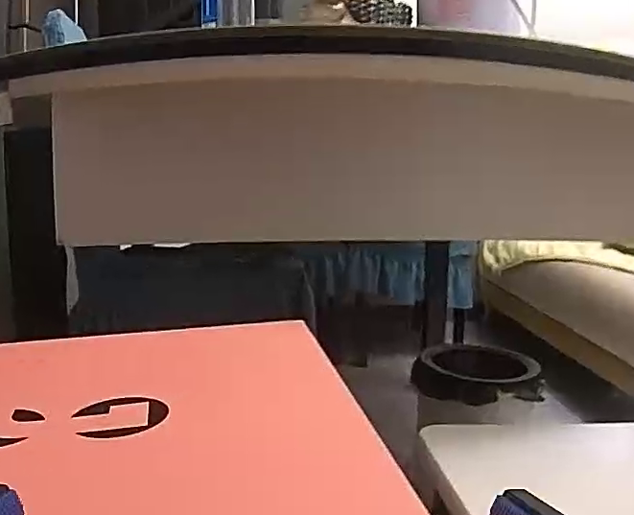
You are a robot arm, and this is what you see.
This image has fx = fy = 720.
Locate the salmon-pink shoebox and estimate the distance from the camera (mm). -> (x=109, y=474), 271 mm
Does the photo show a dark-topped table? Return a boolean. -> True
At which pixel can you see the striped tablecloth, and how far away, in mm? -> No striped tablecloth visible.
